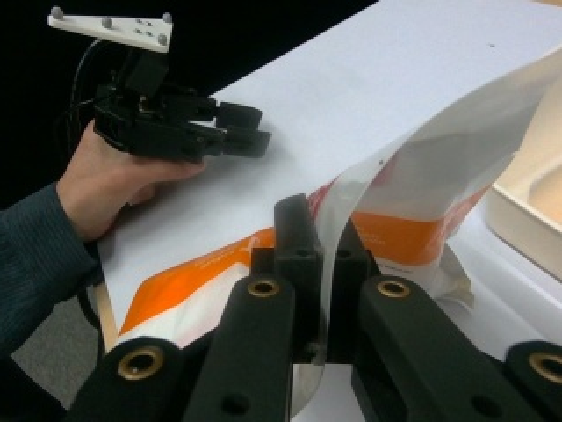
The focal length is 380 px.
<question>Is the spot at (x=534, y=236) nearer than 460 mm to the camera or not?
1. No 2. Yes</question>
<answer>2</answer>
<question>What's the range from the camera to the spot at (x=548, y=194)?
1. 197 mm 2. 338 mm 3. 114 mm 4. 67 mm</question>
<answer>1</answer>
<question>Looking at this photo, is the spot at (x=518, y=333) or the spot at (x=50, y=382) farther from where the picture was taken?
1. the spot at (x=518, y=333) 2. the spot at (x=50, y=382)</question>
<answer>2</answer>
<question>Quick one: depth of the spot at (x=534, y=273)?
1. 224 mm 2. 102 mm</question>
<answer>1</answer>
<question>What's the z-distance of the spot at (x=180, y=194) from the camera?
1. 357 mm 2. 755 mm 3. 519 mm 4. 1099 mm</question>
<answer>1</answer>
